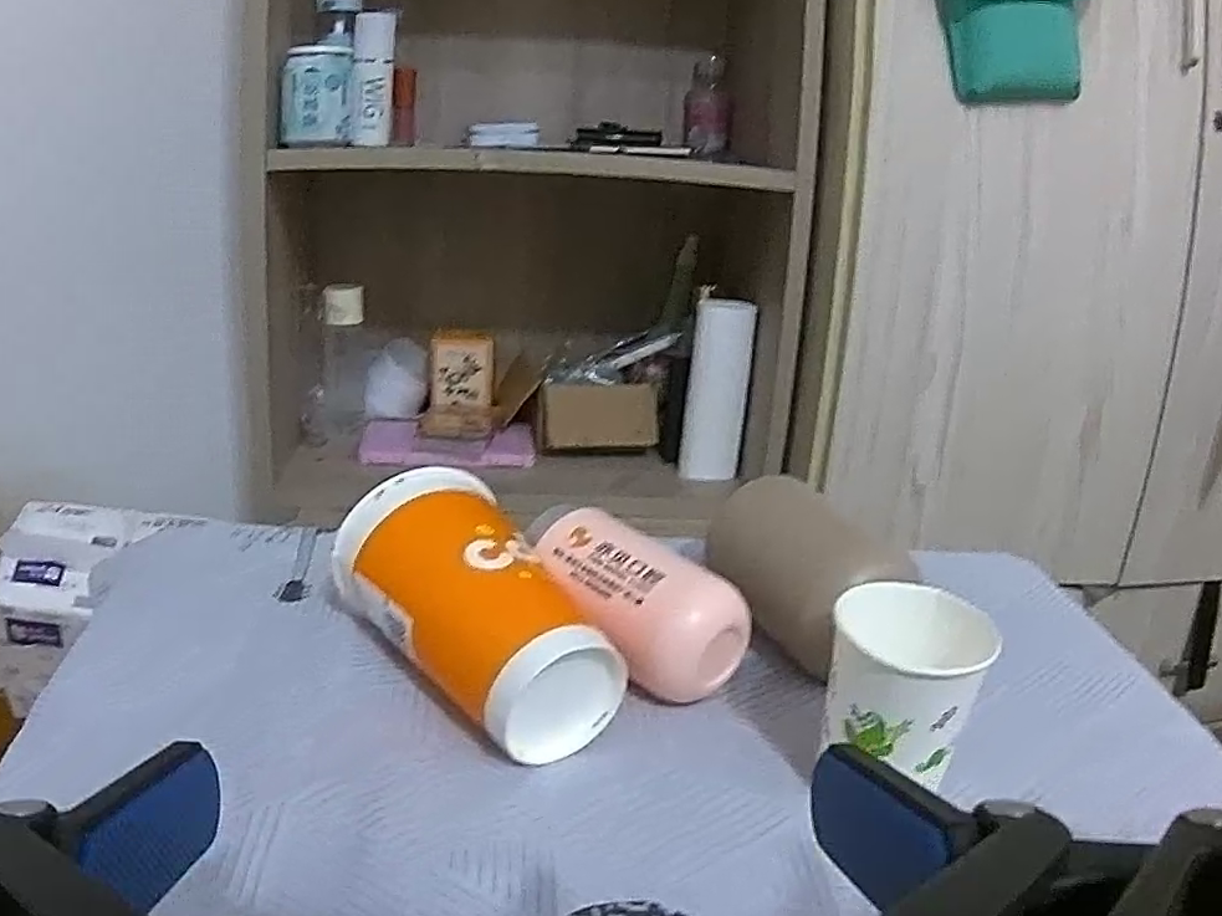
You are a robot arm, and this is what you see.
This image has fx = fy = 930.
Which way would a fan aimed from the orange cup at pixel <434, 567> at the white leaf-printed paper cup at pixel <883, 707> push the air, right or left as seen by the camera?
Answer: Right.
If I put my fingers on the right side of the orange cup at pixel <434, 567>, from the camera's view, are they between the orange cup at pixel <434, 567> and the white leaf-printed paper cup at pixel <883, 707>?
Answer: Yes.
